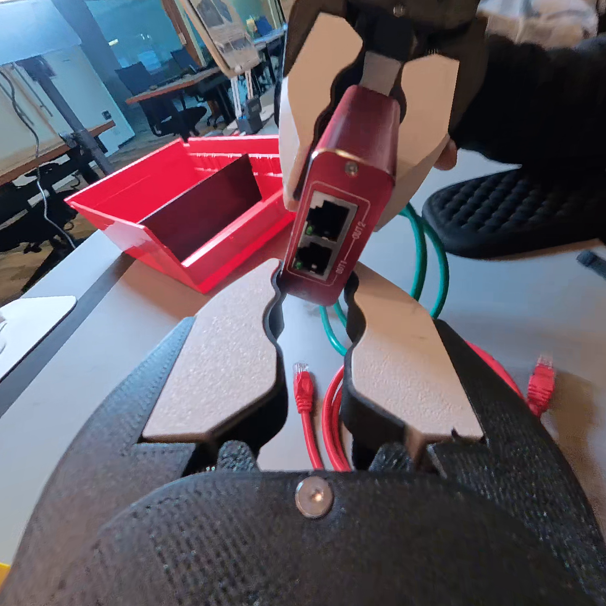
(1) Estimate how far from the lens the spot at (261, 403) is.
(a) 7.1 cm
(b) 3.7 cm
(c) 1.9 cm
(d) 1.0 cm
Solution: a
(2) The spot at (2, 354) closer than 100 cm to the lens?
(a) No
(b) Yes
Solution: b
(3) distance camera the spot at (370, 432)
(a) 7.2 cm
(b) 34.0 cm
(c) 20.3 cm
(d) 12.1 cm
Solution: a
(4) Tell me the distance from the viewpoint to the spot at (513, 68).
(a) 47.3 cm
(b) 5.1 cm
(c) 22.5 cm
(d) 10.7 cm
Solution: c
(5) Taking the spot at (482, 410) as the reference, how far behind it is the spot at (296, 356) in depth?
(a) 19.9 cm
(b) 35.0 cm
Solution: a
(6) What's the camera's distance to the spot at (501, 19)?
(a) 65.7 cm
(b) 33.3 cm
Solution: a
(7) What's the 3D distance the spot at (482, 410) to the spot at (370, 432)?
(a) 7.8 cm
(b) 4.4 cm
(c) 2.5 cm
Solution: c
